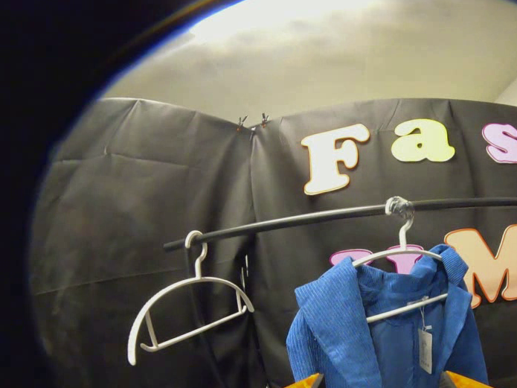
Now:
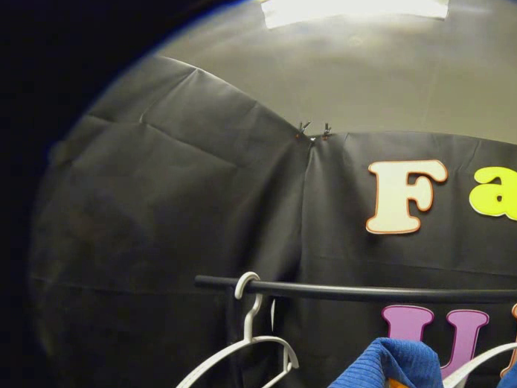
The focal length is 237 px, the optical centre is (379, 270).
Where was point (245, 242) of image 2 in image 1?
[207, 224]
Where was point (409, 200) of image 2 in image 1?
[338, 162]
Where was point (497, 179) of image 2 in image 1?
[416, 130]
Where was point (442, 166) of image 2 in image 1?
[364, 128]
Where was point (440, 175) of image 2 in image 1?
[363, 136]
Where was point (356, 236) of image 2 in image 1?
[299, 201]
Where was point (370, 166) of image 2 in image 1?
[302, 141]
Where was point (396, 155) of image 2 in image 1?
[324, 127]
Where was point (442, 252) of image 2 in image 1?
[371, 200]
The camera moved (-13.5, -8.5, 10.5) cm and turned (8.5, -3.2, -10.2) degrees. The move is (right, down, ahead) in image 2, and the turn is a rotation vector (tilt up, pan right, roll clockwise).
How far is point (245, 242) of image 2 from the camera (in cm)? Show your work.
Same point in image 1: (207, 224)
Lens distortion: too large to triangulate
Depth by eye ≈ 57.3 cm
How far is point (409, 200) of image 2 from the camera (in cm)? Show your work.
Same point in image 1: (338, 162)
Lens distortion: too large to triangulate
Depth by eye ≈ 74.5 cm
